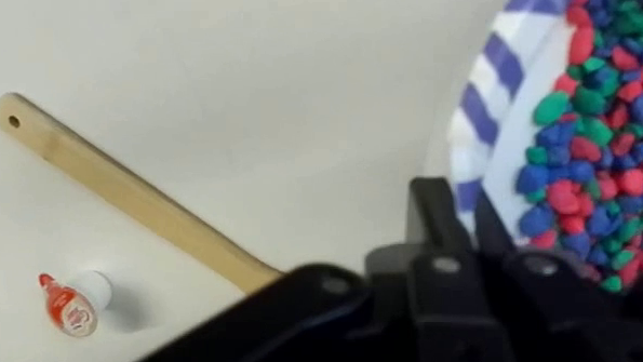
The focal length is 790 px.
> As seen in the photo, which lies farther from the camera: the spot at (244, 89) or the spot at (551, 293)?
spot at (244, 89)
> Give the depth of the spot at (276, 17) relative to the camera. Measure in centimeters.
38.1
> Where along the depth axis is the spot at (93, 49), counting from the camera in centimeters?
42.6
